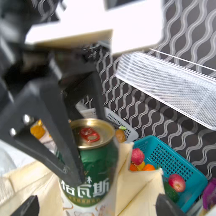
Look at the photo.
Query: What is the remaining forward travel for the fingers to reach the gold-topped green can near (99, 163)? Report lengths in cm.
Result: Still 2.8cm.
